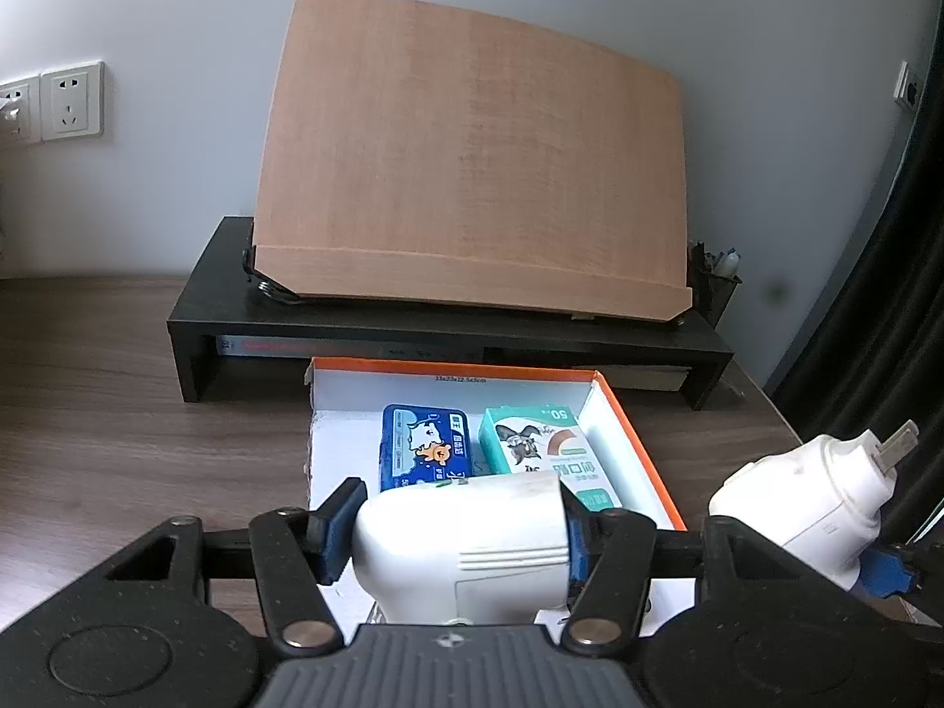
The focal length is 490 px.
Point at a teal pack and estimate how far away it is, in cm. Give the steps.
Location: (519, 439)
Endpoints: (482, 422), (601, 467)
Apparent span = sqrt((601 - 482)**2 + (467 - 422)**2) = 127 px
Actual span ~ 9.1 cm
Depth = focal length * actual span / apparent span = 490 * 9.1 / 127 = 35.1 cm
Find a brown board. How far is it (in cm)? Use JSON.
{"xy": [447, 154], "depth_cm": 35.7}
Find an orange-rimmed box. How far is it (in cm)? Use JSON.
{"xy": [353, 393], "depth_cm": 35.4}
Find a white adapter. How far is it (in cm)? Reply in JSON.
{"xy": [816, 498], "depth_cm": 11.1}
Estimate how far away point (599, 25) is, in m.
0.40
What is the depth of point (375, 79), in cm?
33.5
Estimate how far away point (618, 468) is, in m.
0.35
